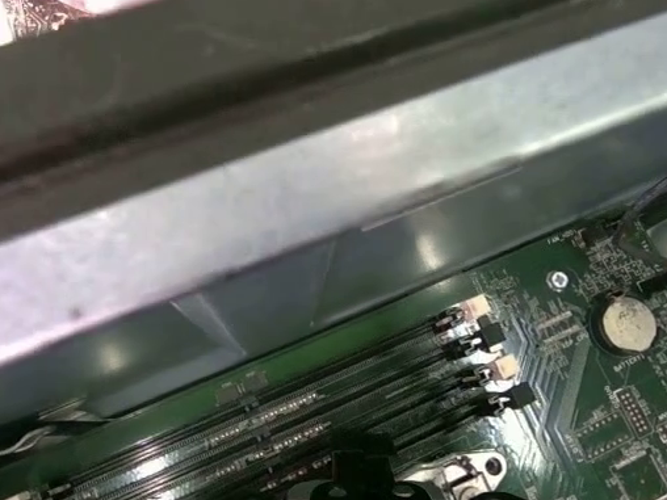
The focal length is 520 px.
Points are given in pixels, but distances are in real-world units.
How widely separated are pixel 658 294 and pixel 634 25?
0.627 feet

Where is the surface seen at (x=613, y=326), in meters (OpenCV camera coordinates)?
(0.100, 0.027, 0.185)

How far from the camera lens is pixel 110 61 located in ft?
0.10

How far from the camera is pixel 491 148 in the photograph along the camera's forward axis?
35mm

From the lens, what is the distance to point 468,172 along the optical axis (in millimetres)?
34

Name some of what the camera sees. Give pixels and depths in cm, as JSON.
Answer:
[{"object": "case wall", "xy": [306, 198], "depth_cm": 3.2}]

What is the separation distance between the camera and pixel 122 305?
0.03 m

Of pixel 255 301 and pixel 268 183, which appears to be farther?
pixel 255 301

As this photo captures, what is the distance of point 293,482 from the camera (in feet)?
0.55

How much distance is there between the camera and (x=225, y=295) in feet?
0.29

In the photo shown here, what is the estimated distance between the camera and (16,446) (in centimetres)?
14.3

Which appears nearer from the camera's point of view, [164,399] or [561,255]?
[164,399]

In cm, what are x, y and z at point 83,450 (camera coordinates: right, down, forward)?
(-8.0, 6.4, 16.4)

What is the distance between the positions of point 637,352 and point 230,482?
14.8 centimetres

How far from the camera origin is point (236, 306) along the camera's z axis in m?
0.10

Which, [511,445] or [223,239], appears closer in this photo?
[223,239]

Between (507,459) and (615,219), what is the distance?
0.10 meters
